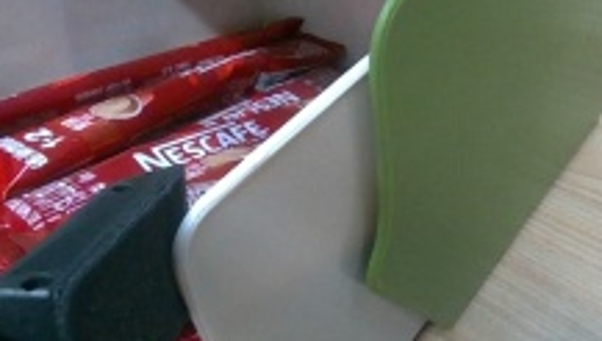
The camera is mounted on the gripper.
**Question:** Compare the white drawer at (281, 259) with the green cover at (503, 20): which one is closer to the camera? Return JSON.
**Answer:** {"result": "white drawer"}

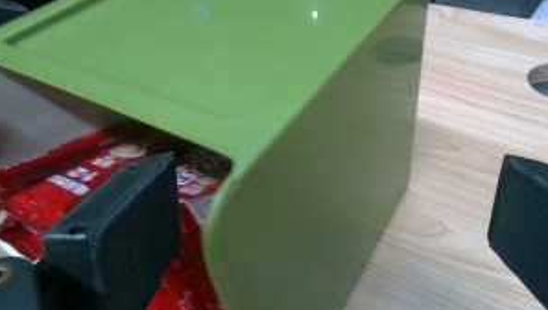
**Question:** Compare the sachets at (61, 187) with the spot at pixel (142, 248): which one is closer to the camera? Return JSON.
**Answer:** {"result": "spot at pixel (142, 248)"}

